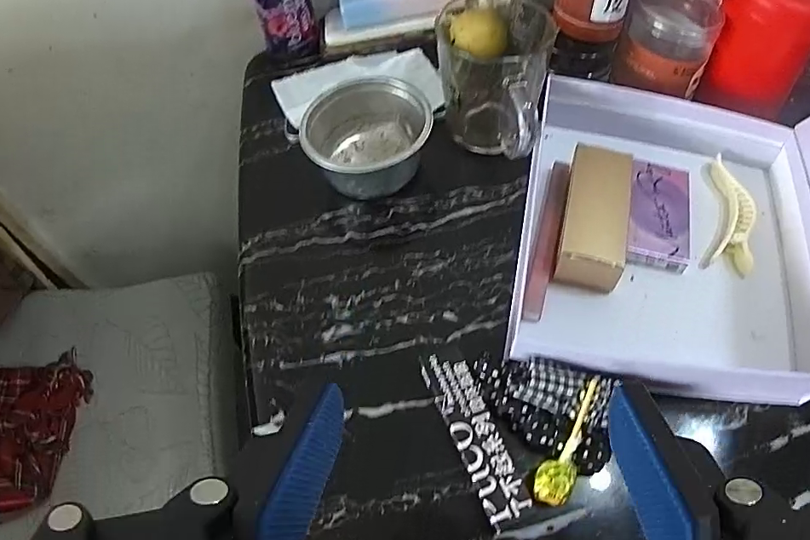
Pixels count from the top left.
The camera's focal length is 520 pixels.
gripper aperture needed for the gold box at (593, 245)? Tell me briefly.
Around 44 millimetres across.
How far does the gold box at (593, 245) sit from the red canister at (772, 7)? Tell me briefly.
Straight line: 254 millimetres.
Which of these two is further from the camera: the metal bowl at (366, 129), the gold box at (593, 245)? Tell me briefly.
The metal bowl, it's more distant.
